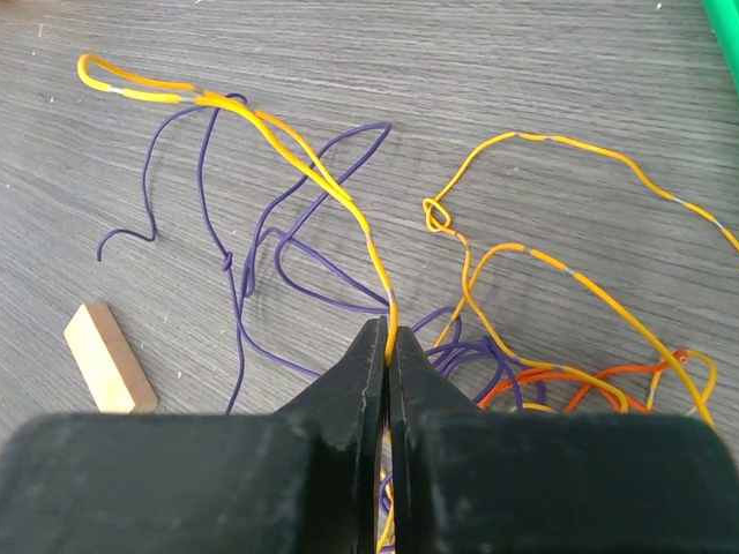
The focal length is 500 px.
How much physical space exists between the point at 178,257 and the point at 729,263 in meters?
0.246

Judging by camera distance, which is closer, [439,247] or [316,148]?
[439,247]

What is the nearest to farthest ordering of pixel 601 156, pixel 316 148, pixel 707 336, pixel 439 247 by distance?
pixel 707 336
pixel 601 156
pixel 439 247
pixel 316 148

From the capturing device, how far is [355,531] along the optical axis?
0.208ft

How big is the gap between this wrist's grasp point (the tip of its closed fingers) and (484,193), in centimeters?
7.3

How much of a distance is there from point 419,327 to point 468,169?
0.210ft

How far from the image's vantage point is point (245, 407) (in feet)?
0.770

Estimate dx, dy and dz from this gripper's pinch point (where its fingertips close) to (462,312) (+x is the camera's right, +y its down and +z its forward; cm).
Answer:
(3.0, -0.4, 3.6)

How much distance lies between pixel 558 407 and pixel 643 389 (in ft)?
0.089

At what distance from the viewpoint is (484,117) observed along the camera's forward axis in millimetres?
191

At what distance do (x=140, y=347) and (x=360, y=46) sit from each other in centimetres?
19.5

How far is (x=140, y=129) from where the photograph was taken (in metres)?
0.305

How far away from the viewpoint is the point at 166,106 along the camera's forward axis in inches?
11.62

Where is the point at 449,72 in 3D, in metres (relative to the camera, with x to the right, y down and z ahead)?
(0.033, -0.083, 0.201)

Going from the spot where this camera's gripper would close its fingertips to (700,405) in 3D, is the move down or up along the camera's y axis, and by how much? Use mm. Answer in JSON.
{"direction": "down", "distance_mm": 21}

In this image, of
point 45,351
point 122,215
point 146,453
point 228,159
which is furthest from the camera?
point 45,351

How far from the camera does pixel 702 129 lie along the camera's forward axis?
5.95 inches

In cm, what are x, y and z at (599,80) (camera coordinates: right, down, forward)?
(8.1, -6.9, 17.0)

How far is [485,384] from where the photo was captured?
0.177 m

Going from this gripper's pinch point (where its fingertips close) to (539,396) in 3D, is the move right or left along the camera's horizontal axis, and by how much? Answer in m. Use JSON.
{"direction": "right", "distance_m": 0.053}

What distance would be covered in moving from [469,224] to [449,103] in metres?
0.051

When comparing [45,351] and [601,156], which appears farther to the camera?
[45,351]

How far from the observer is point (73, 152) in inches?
13.43

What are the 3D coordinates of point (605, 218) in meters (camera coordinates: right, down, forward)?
(0.079, -0.020, 0.163)

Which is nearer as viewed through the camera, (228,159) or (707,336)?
(707,336)

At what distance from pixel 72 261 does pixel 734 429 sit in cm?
35.2

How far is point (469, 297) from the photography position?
18.4cm
